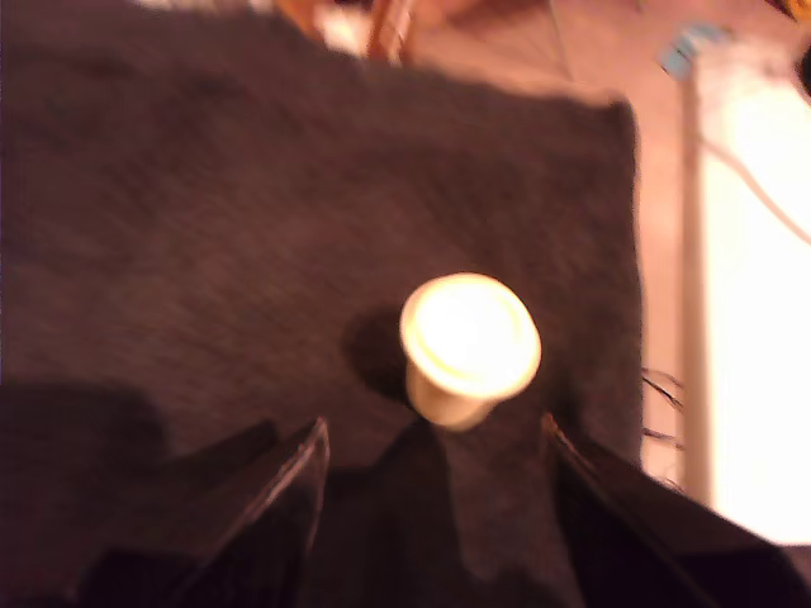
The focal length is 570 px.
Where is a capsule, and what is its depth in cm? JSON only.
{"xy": [469, 346], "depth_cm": 15.4}
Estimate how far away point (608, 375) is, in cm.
18.6
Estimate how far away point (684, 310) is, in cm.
23.6
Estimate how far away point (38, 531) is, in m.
0.147
